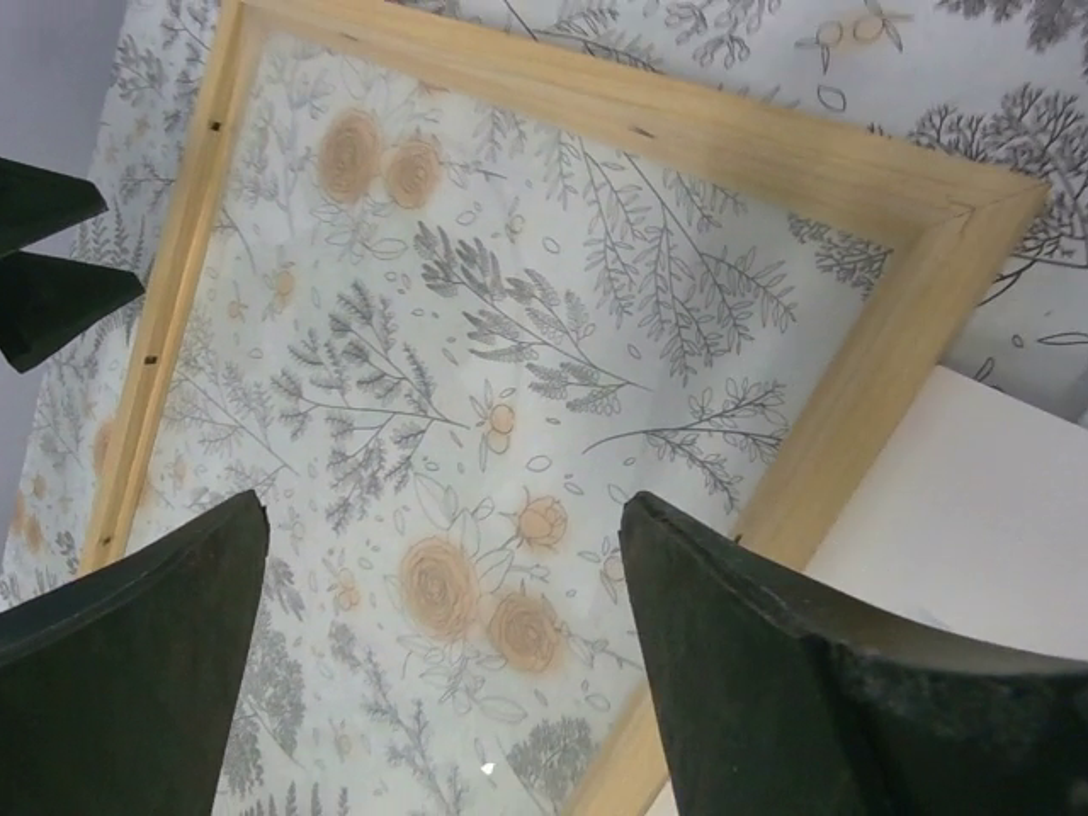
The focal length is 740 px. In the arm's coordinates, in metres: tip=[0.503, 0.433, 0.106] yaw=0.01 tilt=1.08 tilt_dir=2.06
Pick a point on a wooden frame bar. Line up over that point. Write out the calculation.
Wooden frame bar: at (946, 208)
Going straight down, the gripper lands at: (653, 482)
Error right in the picture ~ 0.078 m
Error up in the picture ~ 0.065 m
Picture right, in the arm's axes = (cos(yaw), sin(yaw)) = (cos(0.01), sin(0.01)) = (1.000, 0.010)
Picture up, in the arm's axes = (-sin(yaw), cos(yaw)) = (-0.010, 1.000)
Move = error right * picture right + error up * picture up = 0.078 * (1.000, 0.010) + 0.065 * (-0.010, 1.000) = (0.077, 0.066) m
Goal = tip + move = (0.503, 0.433) + (0.077, 0.066) = (0.580, 0.499) m
Distance to move = sqrt(0.077**2 + 0.066**2) = 0.101 m
Lined up before the move (within 0.02 m)? 0.101 >= 0.02, so no
